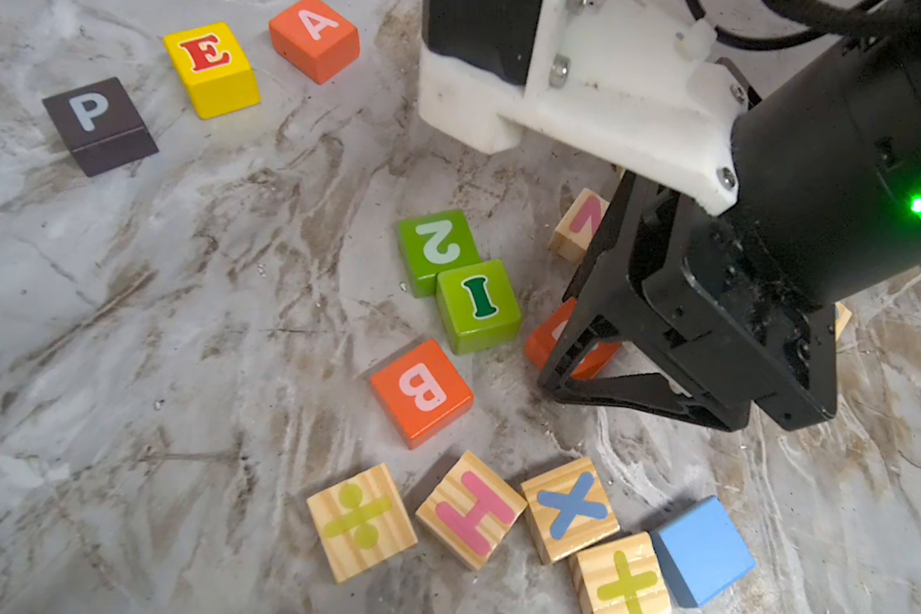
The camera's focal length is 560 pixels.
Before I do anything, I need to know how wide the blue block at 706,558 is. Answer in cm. 3.4
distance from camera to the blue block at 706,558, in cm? 21.3
